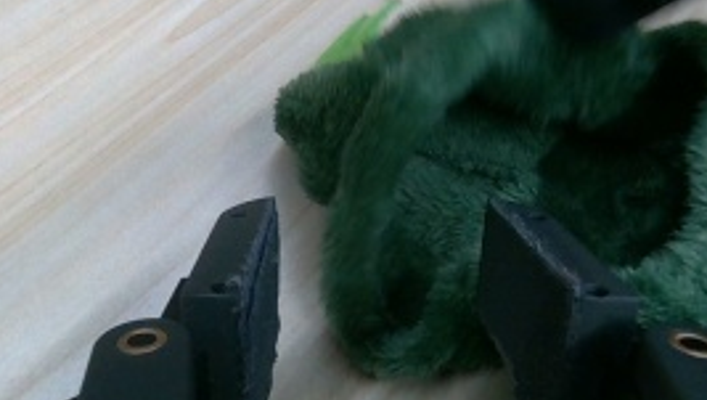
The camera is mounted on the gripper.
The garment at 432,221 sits 14 cm from the camera.
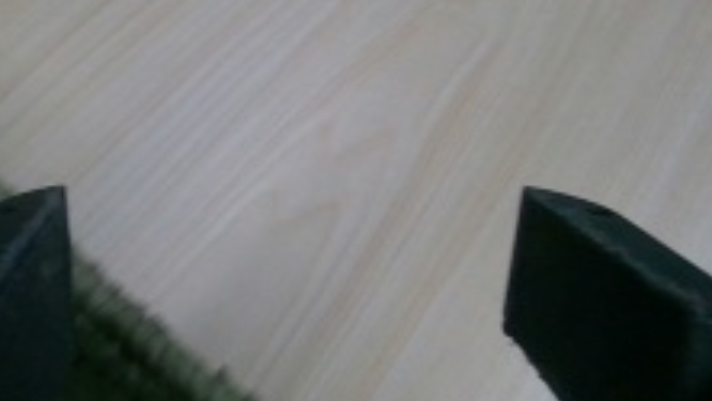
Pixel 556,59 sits 32 cm from the camera.
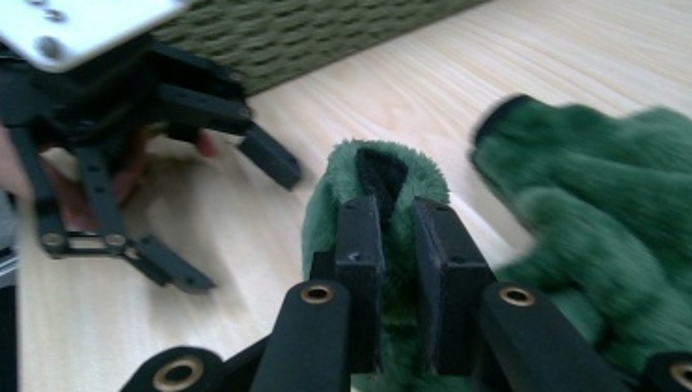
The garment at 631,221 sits 15 cm from the camera.
